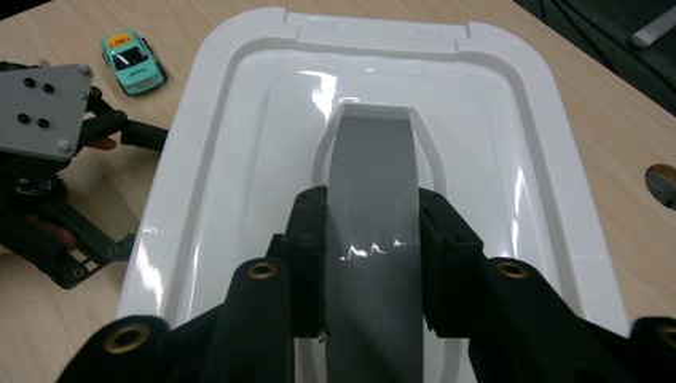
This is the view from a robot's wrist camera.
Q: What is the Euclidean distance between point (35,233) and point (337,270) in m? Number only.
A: 0.191
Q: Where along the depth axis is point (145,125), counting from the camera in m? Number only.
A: 0.265
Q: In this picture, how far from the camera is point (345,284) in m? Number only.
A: 0.085
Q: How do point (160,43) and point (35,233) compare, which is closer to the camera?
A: point (35,233)
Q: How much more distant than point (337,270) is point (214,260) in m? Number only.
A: 0.044
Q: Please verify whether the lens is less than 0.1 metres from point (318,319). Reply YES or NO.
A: YES
